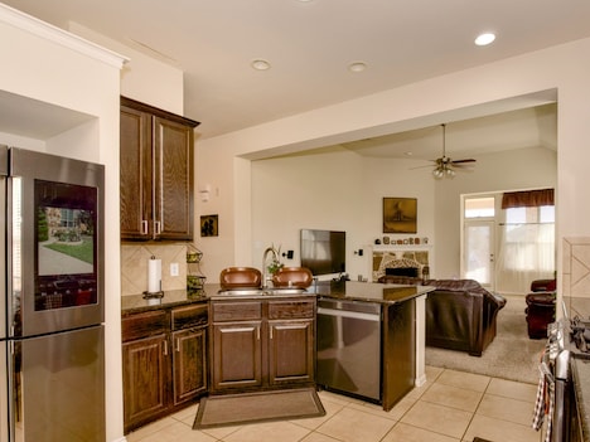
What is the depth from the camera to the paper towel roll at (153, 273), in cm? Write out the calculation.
Opposite edges: (154, 256), (153, 293)
Real span across the line of sight ≈ 31.9 cm
Apparent span = √((154 − 153)² + (293 − 256)²) = 37 px
Focal length ≈ 350 px
Distance = focal length × real span ÷ apparent span = 350 × 31.9 ÷ 37 = 301.8 cm
